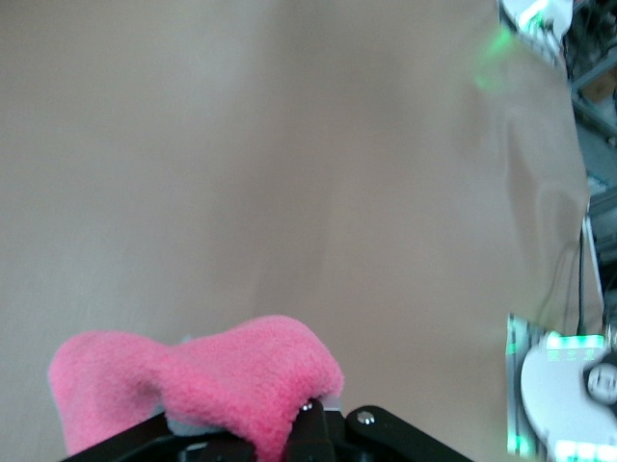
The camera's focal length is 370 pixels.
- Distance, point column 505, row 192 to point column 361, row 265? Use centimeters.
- Approx. 39.5 centimeters.
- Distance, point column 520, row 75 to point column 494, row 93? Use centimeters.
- Approx. 16.7 centimeters.
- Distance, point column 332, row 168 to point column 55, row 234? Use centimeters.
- Approx. 35.6 centimeters.
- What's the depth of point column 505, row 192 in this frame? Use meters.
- Approx. 0.724 meters.
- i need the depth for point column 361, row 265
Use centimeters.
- Approx. 51.4 centimeters.
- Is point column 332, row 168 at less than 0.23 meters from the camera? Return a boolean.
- False
